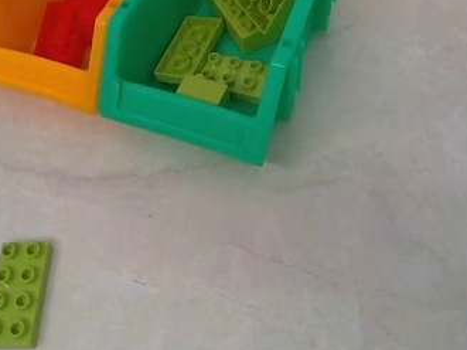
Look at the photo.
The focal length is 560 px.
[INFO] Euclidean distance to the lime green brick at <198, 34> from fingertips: 35.6 centimeters.
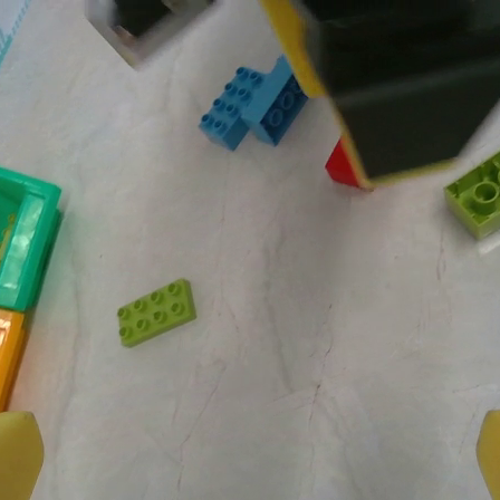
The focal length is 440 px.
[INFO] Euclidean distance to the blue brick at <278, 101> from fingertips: 28.3 centimeters.
